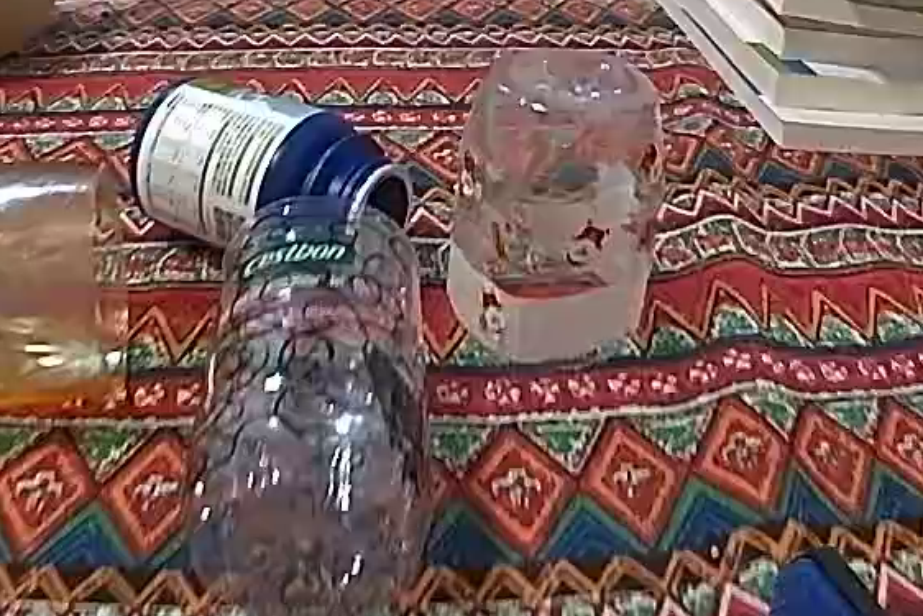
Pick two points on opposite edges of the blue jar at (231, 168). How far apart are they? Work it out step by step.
True span ≈ 10.4 cm
Endpoints: (133, 151), (408, 199)
Span in pixels = √((408 − 133)² + (199 − 151)²) = 279 px
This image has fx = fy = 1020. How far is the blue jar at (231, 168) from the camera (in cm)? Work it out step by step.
Distance = focal length × true span / span in pixels = 1020 × 10.4 / 279 = 38.0 cm
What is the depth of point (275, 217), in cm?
31.0
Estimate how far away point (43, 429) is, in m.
0.311
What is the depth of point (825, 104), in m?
0.480
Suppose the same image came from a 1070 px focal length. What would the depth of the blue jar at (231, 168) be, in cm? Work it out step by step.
Distance = focal length × true span / span in pixels = 1070 × 10.4 / 279 = 39.9 cm
